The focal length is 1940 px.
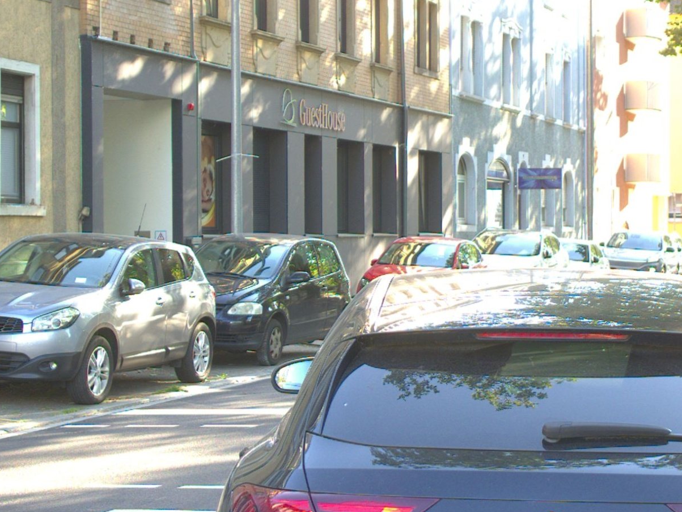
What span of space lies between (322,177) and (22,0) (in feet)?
44.1

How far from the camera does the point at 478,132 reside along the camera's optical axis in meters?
50.3

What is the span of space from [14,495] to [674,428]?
330 inches

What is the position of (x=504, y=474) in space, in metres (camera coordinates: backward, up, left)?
(-4.48, -0.50, -0.38)

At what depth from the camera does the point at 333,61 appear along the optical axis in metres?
39.3

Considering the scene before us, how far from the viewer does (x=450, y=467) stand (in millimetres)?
4290

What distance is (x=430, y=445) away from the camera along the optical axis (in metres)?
4.52

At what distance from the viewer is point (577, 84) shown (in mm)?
62954

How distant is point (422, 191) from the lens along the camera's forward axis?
44790mm

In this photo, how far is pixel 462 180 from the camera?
4788cm

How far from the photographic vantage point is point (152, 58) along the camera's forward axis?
99.0ft

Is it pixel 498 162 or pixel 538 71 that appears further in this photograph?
pixel 538 71

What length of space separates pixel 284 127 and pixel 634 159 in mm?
38511

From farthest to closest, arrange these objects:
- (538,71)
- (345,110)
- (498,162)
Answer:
1. (538,71)
2. (498,162)
3. (345,110)

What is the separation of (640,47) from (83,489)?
210 ft

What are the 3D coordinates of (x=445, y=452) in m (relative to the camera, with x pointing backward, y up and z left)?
(-4.53, -0.45, -0.24)

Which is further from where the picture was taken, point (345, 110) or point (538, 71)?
point (538, 71)

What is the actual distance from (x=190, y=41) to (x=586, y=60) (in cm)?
3454

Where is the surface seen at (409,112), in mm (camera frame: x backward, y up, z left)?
(-44128, 3239, -1551)

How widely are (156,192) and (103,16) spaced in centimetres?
429

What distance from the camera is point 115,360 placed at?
18745mm

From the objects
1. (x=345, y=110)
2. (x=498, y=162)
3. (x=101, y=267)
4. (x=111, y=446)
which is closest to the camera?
(x=111, y=446)

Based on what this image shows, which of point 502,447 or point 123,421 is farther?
point 123,421
